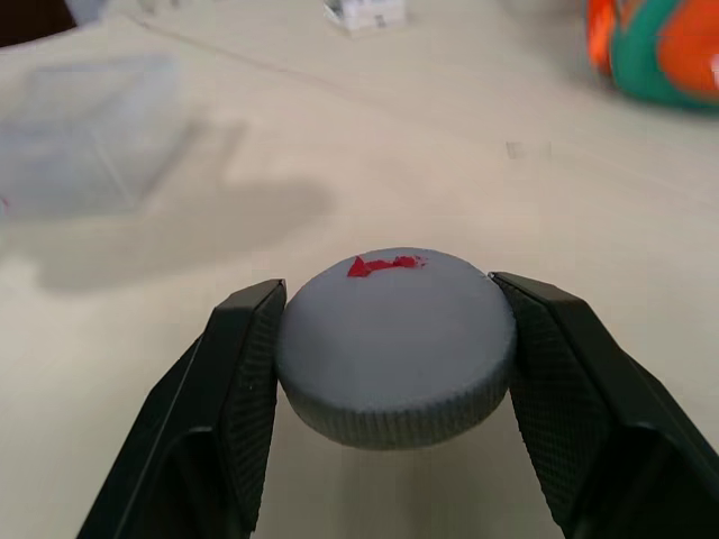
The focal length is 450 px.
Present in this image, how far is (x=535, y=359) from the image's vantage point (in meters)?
0.076

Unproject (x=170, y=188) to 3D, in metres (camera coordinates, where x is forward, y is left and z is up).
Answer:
(0.235, 0.096, 0.042)

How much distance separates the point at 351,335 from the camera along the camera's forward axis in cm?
8.2

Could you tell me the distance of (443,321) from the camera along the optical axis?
3.23 inches

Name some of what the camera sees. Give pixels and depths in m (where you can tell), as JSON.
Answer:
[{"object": "box", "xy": [90, 134]}, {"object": "lid", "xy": [393, 343], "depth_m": 0.079}]

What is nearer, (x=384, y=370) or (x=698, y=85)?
(x=384, y=370)

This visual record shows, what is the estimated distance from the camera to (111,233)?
0.690 ft

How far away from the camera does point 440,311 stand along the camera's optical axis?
0.084 metres

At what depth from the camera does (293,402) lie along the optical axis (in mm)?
77

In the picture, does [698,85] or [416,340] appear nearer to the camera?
[416,340]

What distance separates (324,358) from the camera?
79 millimetres

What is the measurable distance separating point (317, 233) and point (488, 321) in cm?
12.2

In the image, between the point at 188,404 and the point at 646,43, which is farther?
the point at 646,43

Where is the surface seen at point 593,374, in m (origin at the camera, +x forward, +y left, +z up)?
(0.061, -0.033, -0.015)

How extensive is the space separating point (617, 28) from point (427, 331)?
232 mm

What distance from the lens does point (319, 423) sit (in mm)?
74

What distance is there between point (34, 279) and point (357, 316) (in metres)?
0.174
